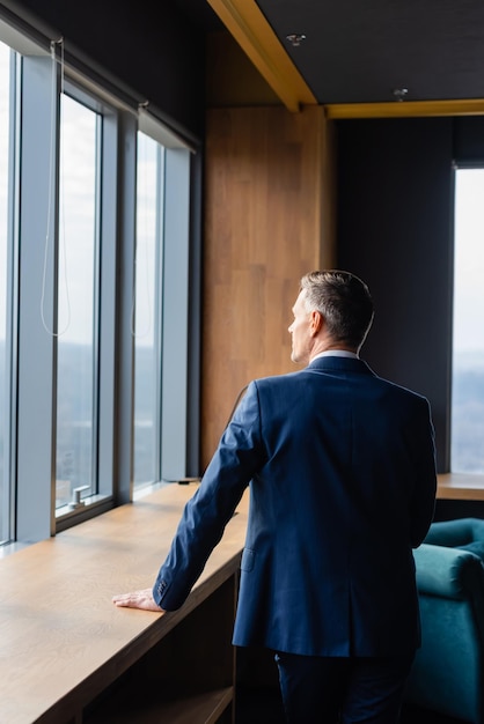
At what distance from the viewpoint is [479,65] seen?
412cm

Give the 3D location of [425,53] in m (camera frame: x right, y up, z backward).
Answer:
(0.76, 1.28, -3.97)

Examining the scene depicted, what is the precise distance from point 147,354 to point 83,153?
120 centimetres

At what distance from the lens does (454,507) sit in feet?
18.2

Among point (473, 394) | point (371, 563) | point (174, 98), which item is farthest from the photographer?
point (473, 394)

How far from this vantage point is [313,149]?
482 cm

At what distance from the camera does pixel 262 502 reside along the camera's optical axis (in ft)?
6.86

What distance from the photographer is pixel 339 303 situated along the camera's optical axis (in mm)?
2094

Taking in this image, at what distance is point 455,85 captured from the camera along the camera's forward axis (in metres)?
4.43

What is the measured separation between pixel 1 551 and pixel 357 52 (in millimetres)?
2442

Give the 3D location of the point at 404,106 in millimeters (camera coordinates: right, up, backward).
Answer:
(822, 1290, -4840)

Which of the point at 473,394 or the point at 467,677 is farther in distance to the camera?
the point at 473,394

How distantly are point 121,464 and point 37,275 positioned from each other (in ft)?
3.45

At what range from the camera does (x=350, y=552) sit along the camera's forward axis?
2.04 metres

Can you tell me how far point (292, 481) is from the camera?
6.71 feet

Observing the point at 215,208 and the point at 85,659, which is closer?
the point at 85,659

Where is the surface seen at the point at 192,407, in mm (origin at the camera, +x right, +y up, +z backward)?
(-253, -235, -4918)

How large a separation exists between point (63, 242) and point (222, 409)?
169cm

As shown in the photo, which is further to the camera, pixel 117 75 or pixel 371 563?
pixel 117 75

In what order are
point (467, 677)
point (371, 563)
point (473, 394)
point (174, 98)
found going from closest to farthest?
1. point (371, 563)
2. point (467, 677)
3. point (174, 98)
4. point (473, 394)

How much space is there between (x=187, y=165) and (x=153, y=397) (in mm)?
1184

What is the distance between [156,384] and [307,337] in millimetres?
2804

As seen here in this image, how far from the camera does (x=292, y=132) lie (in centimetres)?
483
